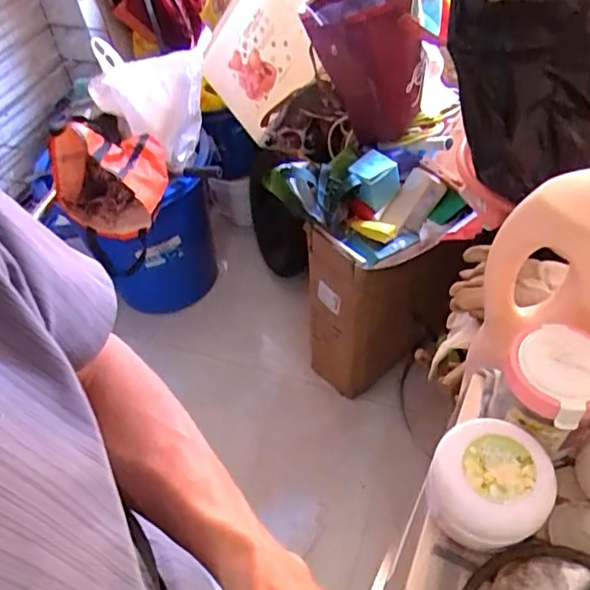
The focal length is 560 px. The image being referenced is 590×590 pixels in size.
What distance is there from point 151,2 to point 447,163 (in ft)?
4.105

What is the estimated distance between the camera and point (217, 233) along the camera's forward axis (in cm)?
198.0

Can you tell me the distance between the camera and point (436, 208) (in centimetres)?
128.1

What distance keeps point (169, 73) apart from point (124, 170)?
249mm

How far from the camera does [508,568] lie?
1.280 feet

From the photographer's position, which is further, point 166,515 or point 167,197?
point 167,197

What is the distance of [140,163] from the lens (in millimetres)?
1331

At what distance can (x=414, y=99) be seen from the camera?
1192mm

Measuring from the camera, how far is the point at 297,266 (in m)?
1.783

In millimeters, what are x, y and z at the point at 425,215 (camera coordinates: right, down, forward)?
(295, -178, 1264)

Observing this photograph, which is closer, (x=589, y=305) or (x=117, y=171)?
(x=589, y=305)

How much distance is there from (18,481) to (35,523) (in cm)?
1.9

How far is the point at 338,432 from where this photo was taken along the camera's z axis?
158.1 cm

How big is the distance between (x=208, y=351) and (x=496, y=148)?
1.234m

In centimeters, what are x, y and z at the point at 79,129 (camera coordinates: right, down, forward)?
(-46.8, -36.0, 123.2)

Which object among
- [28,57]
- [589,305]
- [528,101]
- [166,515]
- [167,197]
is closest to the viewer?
[166,515]

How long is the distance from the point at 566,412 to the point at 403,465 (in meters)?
1.122

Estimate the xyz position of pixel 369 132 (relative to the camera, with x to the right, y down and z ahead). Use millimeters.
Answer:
(188, -412, 1421)

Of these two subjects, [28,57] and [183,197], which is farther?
[28,57]

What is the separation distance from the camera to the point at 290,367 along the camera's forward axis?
1731 mm

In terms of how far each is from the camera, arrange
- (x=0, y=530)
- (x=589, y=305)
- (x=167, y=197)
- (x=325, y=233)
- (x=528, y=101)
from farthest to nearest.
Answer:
1. (x=167, y=197)
2. (x=325, y=233)
3. (x=528, y=101)
4. (x=589, y=305)
5. (x=0, y=530)

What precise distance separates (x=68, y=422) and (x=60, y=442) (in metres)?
0.012

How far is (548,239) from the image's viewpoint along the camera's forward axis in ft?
1.518
